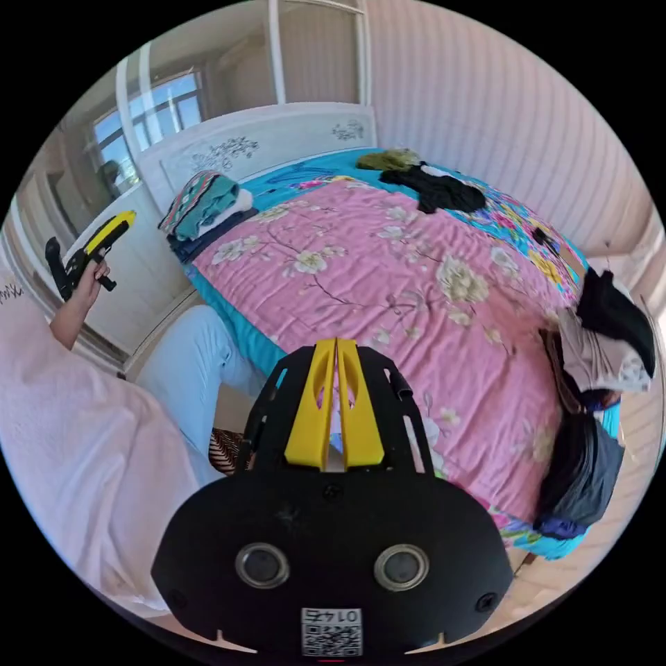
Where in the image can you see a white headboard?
[262, 141]

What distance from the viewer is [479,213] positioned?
681mm

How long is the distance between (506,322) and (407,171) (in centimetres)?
101.4

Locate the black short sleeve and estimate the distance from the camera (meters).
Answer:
[436, 189], 0.721 meters

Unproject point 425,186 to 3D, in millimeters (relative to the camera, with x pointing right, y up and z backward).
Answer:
(458, 773, -732)

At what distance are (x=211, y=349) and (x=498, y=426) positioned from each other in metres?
0.65

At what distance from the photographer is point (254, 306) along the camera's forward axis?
0.45m

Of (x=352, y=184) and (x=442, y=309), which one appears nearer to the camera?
(x=442, y=309)

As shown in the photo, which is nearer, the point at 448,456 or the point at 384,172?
the point at 448,456

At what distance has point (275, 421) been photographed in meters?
0.07

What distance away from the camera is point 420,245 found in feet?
1.72

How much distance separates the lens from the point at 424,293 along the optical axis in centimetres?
43.5

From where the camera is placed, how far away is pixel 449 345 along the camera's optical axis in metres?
0.36

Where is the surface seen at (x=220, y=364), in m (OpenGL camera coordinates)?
(-0.293, -0.062, -0.452)

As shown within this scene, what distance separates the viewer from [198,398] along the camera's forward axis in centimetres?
34.9

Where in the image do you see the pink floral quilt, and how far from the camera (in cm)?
(389, 276), 46.5 cm

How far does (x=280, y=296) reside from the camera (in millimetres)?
447

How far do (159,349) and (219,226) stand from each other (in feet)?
1.68

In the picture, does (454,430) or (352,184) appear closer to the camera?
(454,430)

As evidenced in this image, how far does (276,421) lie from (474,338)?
436 mm
